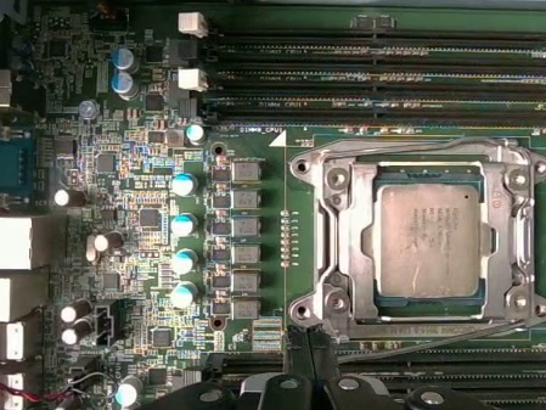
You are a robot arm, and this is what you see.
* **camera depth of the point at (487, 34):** 19 cm.
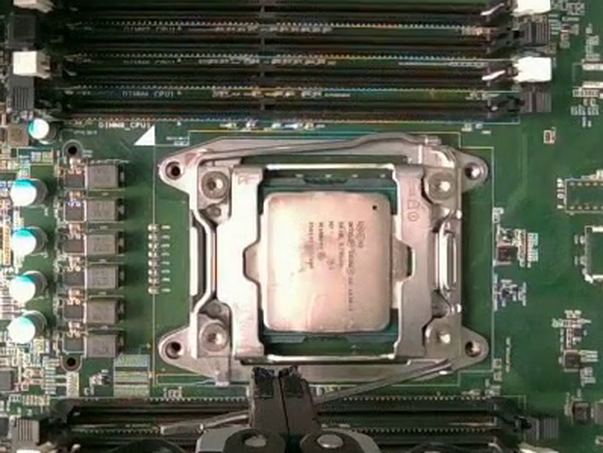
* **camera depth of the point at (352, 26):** 19 cm.
